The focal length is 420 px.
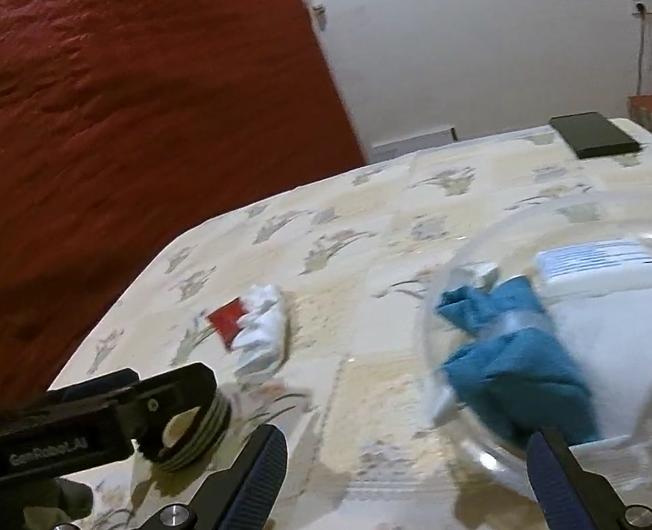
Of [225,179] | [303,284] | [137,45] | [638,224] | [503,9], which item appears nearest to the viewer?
[638,224]

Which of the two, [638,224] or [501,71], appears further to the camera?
[501,71]

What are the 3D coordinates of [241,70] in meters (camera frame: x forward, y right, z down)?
(1.284, -0.304, -0.652)

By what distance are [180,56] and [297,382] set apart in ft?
3.703

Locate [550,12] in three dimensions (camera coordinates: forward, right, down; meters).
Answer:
(1.271, 0.814, -1.049)

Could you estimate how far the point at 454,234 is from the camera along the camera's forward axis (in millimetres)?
343

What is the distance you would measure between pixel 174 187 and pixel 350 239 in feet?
2.463

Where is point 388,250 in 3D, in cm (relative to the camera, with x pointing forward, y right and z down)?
(36.7, 5.5, -1.3)

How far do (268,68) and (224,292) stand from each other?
48.67 inches

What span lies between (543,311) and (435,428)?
0.078m

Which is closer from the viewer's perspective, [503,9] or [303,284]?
[303,284]

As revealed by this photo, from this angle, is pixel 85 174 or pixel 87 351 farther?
pixel 85 174

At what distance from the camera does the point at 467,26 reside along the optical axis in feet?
4.797

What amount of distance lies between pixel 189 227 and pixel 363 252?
768mm

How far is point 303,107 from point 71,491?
1603 mm

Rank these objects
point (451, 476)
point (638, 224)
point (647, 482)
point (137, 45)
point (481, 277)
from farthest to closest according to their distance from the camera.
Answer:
1. point (137, 45)
2. point (638, 224)
3. point (481, 277)
4. point (451, 476)
5. point (647, 482)

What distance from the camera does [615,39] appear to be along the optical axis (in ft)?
3.905

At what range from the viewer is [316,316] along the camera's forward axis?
325mm

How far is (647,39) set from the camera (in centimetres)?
111.5

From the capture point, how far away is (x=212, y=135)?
3.766 ft

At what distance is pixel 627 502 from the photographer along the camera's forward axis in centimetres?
10.4

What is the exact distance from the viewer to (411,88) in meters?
1.729

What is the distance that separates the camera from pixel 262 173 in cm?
132.1
